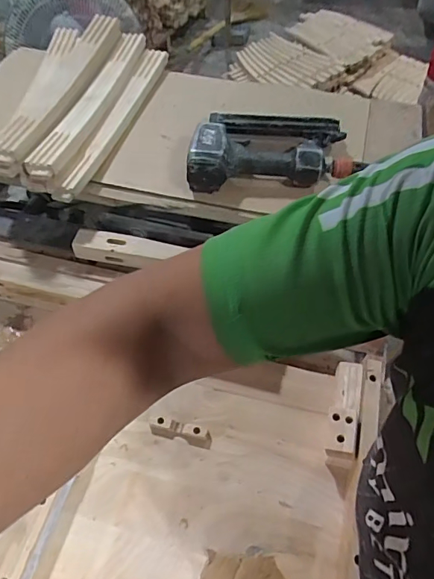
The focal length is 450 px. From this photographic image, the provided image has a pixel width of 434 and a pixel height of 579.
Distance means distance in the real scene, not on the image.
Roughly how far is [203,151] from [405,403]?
460 mm

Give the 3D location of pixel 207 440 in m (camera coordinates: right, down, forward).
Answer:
(-0.013, 0.206, 0.616)

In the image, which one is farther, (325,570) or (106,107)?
(106,107)

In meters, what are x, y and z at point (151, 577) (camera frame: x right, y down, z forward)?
(-0.078, 0.341, 0.534)

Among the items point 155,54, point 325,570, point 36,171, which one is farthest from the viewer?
point 155,54

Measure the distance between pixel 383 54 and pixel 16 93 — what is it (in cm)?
218.9

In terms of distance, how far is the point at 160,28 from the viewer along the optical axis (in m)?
2.397

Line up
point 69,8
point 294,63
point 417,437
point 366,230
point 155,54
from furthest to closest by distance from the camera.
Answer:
point 294,63 > point 69,8 > point 155,54 > point 417,437 > point 366,230

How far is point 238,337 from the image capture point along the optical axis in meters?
0.257

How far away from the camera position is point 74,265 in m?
0.690

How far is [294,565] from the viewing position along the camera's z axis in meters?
0.540

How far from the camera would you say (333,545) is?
545 mm

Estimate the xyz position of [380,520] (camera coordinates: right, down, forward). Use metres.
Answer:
(0.148, 0.209, 0.408)

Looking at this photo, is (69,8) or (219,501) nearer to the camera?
(219,501)

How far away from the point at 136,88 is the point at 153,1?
1.788 m

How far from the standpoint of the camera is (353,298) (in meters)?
0.259

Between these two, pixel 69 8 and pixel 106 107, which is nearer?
pixel 106 107

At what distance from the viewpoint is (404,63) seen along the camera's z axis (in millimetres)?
2350

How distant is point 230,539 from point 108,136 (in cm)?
61.0

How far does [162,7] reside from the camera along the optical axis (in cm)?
232.2

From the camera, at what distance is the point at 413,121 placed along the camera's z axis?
2.510 ft

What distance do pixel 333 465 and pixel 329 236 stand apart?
438mm

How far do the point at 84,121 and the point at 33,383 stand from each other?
1.903ft
